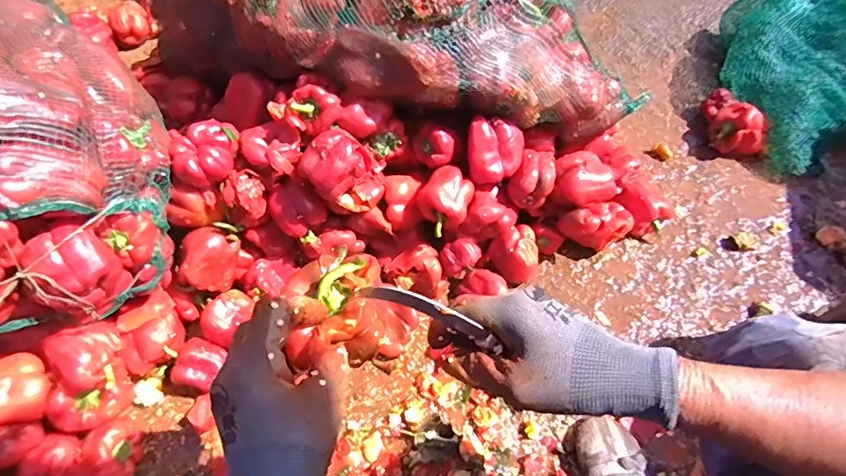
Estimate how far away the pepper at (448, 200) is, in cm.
77.0
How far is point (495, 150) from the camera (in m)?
0.744
